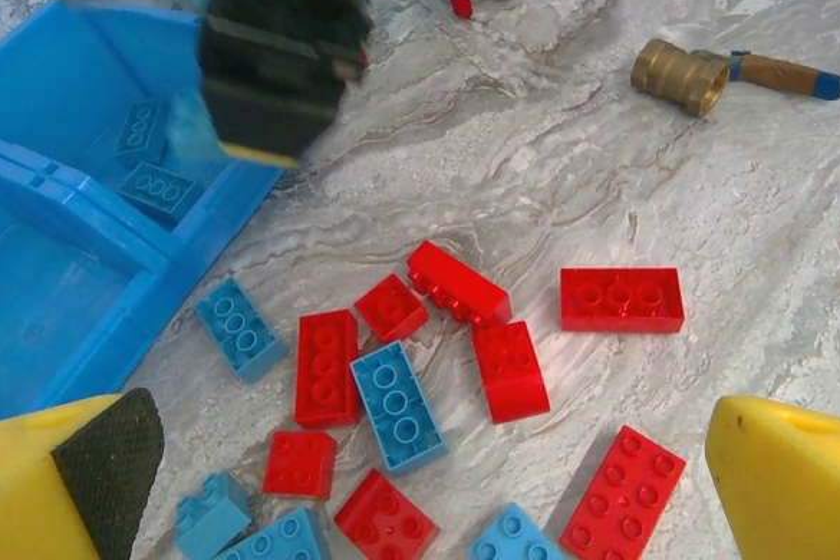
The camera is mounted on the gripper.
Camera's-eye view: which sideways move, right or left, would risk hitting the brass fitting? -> right
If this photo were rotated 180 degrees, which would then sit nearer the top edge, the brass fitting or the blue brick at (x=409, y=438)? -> the blue brick
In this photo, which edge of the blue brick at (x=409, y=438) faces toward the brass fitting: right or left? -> right
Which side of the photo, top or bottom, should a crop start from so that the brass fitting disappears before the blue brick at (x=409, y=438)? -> top
